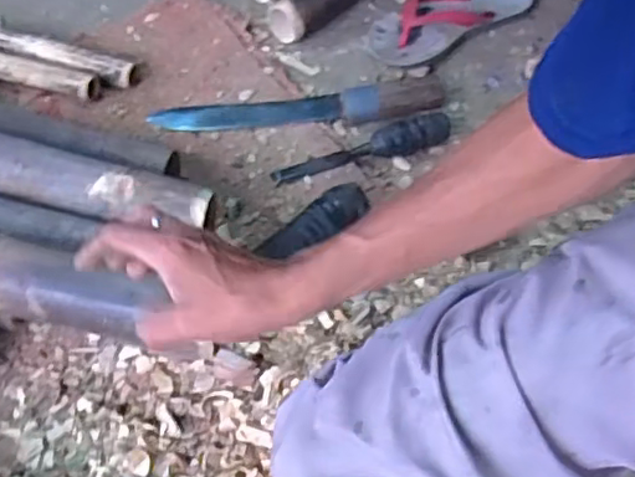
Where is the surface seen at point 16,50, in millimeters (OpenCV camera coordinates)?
(-342, -215, 834)

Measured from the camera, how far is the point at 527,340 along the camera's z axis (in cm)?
47.6

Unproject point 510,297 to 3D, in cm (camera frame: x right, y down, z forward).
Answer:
(12.7, 3.9, 49.8)

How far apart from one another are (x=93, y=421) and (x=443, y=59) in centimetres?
56.8

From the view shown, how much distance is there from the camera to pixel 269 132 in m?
0.809

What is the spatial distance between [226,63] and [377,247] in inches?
20.02

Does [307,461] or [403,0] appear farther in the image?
[403,0]

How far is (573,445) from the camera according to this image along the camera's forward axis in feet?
1.602

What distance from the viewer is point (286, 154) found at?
79.5 cm

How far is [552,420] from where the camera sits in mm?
480

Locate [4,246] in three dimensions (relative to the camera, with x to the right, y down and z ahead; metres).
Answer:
(-0.244, 0.006, 0.564)

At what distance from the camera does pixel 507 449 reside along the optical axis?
0.476 meters

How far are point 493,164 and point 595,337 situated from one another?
0.137m

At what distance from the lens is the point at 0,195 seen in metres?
0.639

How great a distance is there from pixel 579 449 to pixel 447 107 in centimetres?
46.4

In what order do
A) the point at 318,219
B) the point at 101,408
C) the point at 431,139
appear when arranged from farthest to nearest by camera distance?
the point at 431,139
the point at 318,219
the point at 101,408

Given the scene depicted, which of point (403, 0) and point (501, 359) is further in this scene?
point (403, 0)

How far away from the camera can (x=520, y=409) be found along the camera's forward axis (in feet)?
1.553

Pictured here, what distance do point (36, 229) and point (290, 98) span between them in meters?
0.349

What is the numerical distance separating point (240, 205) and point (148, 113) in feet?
0.577

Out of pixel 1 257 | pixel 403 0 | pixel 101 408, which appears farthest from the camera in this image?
pixel 403 0

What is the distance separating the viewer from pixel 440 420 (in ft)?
1.551
